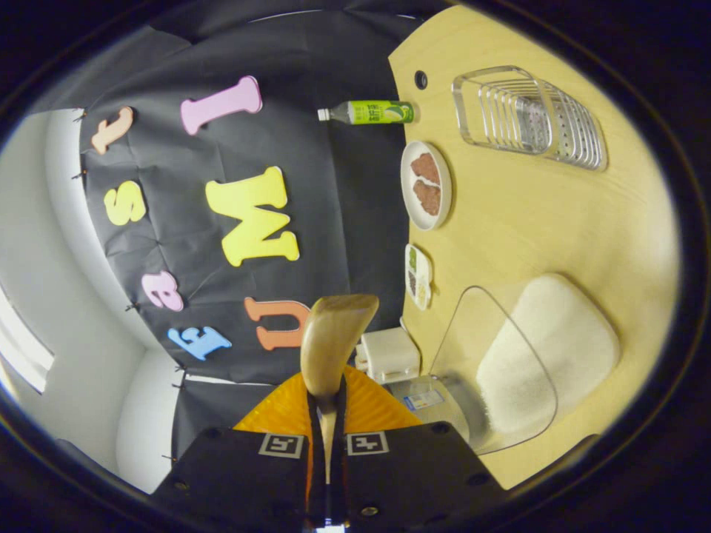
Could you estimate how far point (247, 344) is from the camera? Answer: 1.00 m
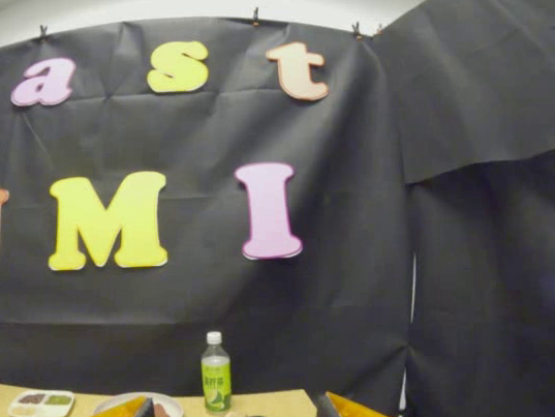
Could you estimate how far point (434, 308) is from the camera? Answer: 0.90 m
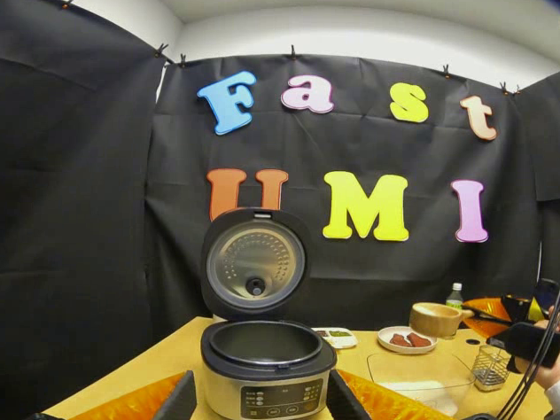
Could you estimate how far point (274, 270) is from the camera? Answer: 0.53 m
